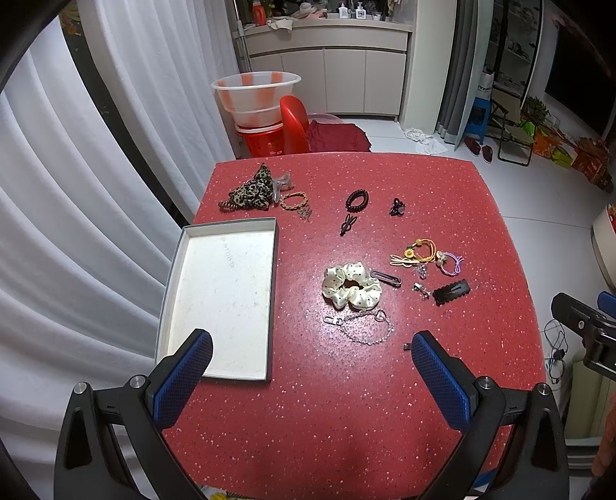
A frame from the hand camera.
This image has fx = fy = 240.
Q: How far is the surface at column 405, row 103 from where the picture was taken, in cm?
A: 135.2cm
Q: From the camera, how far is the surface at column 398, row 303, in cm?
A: 38.1cm
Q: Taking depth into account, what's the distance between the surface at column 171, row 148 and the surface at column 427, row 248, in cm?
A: 78.0cm
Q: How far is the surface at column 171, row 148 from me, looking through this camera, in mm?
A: 611mm
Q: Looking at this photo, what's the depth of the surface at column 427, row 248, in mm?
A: 425mm
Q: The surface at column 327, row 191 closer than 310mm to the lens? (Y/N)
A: N
